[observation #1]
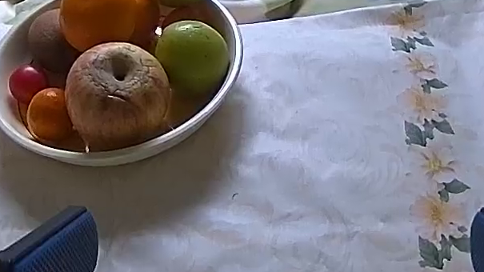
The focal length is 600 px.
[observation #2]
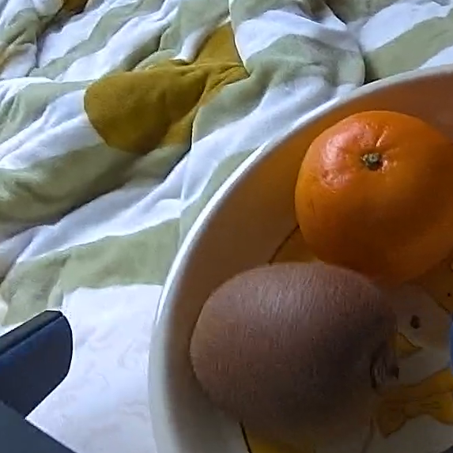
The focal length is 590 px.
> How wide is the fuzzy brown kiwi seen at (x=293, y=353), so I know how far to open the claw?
6.0 cm
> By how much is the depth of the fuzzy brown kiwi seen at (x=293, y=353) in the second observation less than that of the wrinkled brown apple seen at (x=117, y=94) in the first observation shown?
21.0 cm
